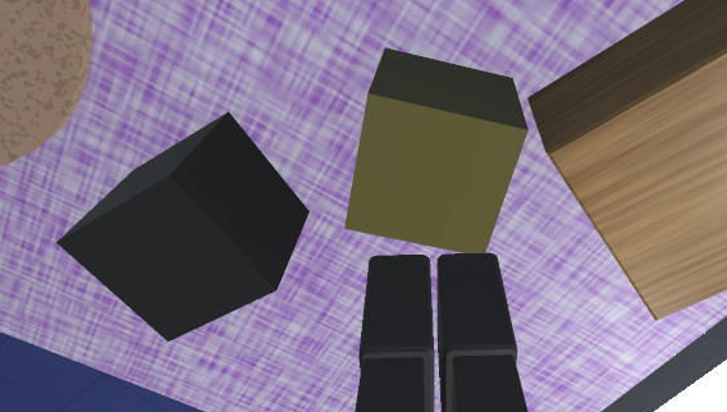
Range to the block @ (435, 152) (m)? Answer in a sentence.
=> The estimated depth of the block @ (435, 152) from the camera is 0.109 metres.
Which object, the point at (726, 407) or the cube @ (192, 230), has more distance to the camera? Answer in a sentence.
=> Between the point at (726, 407) and the cube @ (192, 230), the more distant from the lens is the point at (726, 407).
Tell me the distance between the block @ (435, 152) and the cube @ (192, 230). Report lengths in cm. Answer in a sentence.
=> A straight line from the block @ (435, 152) to the cube @ (192, 230) would be 5.6 centimetres long.
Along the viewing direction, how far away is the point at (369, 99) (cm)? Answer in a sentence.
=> Looking through the camera, the point at (369, 99) is about 10.5 centimetres away.
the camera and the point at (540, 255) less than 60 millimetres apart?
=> No
